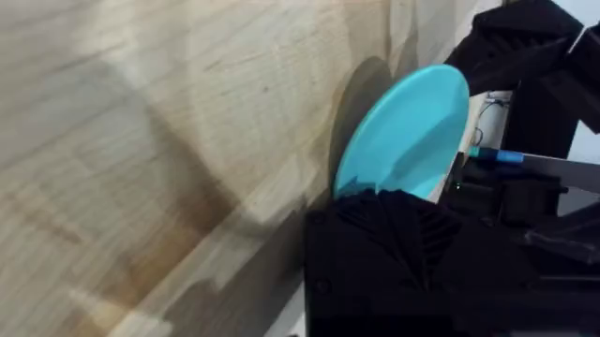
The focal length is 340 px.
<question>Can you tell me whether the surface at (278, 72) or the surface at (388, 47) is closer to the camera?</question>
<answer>The surface at (278, 72).</answer>
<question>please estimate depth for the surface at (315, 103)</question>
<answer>Roughly 15.4 cm.</answer>
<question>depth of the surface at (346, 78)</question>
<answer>Roughly 17.7 cm.</answer>
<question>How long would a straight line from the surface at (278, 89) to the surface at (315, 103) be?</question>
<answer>Roughly 2.9 cm.</answer>
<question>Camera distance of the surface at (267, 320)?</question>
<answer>Roughly 15.4 cm.</answer>
